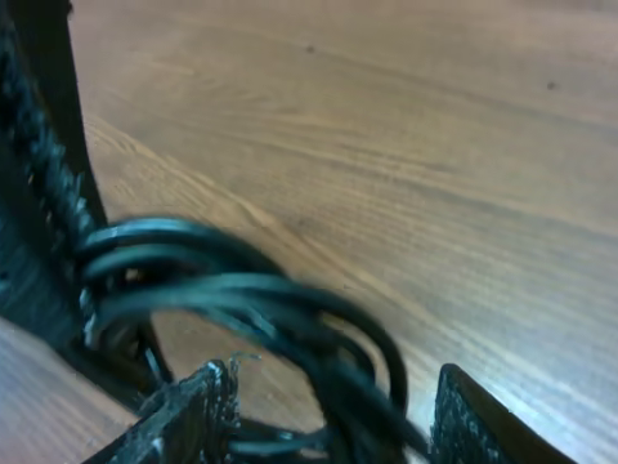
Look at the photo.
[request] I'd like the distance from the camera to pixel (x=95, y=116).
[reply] 56.4 centimetres
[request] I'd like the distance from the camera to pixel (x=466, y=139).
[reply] 36.8 centimetres
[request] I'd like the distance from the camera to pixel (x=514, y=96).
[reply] 37.9 centimetres
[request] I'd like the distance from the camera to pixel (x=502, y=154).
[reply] 34.7 centimetres
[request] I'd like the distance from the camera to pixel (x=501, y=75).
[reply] 39.7 centimetres
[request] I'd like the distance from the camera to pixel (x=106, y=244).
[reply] 9.2 centimetres
